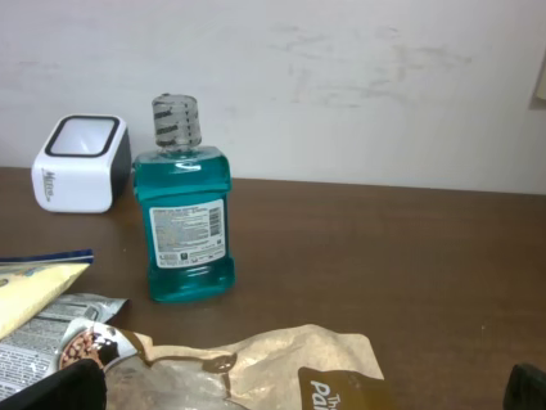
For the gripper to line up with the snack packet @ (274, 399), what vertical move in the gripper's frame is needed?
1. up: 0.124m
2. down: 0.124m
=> 2.
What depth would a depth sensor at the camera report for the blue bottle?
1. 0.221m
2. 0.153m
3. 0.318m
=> 3.
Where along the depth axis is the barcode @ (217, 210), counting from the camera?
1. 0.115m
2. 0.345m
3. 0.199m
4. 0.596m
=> 2.
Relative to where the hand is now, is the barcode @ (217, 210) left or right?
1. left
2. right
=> 1.
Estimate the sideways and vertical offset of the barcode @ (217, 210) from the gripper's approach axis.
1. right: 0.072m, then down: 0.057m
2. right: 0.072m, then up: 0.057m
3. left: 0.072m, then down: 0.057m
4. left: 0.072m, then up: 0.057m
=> 3.
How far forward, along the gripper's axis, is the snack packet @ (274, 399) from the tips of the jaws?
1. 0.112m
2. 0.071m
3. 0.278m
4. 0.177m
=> 1.
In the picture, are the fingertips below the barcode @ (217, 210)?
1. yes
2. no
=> 1.
